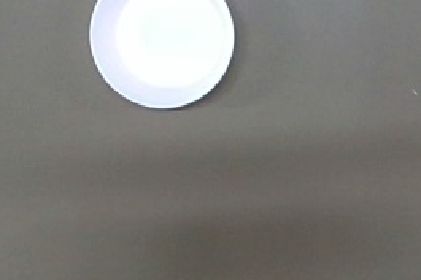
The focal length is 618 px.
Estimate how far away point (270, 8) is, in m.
0.546
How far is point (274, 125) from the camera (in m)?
0.560
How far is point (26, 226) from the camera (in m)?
0.579
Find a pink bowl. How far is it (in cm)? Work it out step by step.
Location: (163, 37)
Edge pixels: (89, 36), (236, 36)
Span in pixels = 236 - 89 = 147 px
True span ≈ 12.8 cm
Distance = focal length × true span / span in pixels = 618 × 12.8 / 147 = 53.8 cm
